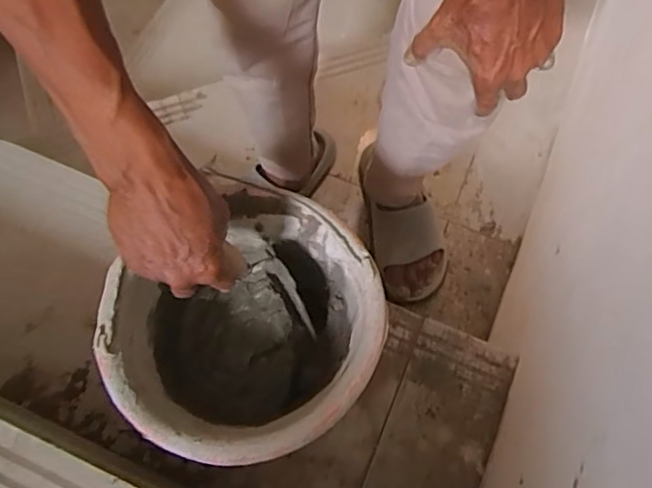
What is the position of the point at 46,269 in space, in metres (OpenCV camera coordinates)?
(-0.338, 0.030, 0.672)

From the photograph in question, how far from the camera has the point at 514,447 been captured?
557 mm

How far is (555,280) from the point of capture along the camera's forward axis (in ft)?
2.118

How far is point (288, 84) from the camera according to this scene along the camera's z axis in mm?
646

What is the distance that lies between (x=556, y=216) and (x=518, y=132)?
26.4 cm

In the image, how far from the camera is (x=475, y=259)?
891 mm

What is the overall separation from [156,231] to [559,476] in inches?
14.01

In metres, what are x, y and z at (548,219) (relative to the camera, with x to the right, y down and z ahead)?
(0.322, -0.035, 0.807)

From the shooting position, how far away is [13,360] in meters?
0.622

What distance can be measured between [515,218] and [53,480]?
0.749 m

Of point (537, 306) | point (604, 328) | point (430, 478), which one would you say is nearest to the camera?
point (604, 328)

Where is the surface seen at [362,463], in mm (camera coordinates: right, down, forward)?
(39, 237, 601)

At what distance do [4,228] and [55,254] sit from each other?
76mm

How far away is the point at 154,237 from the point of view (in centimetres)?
40.2

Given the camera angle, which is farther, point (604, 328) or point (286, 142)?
point (286, 142)

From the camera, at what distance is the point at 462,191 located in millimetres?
941

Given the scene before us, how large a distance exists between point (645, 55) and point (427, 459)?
54.3 cm

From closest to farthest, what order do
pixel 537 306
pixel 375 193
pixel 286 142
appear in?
pixel 537 306
pixel 286 142
pixel 375 193

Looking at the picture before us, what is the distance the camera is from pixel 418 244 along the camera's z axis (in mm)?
850

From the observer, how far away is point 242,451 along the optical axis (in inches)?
17.91

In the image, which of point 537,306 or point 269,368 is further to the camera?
point 537,306

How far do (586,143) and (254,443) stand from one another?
0.600 m

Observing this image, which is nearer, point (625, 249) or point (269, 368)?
point (625, 249)
